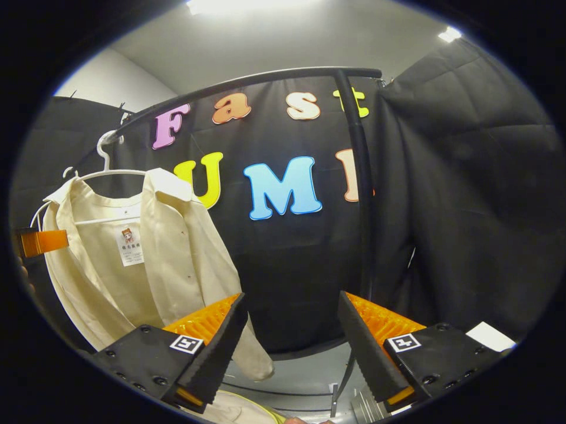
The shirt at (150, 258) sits 26 cm from the camera.
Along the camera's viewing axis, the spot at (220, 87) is 19 cm out.
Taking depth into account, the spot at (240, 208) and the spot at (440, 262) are 96 cm apart.
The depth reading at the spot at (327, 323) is 93 cm.
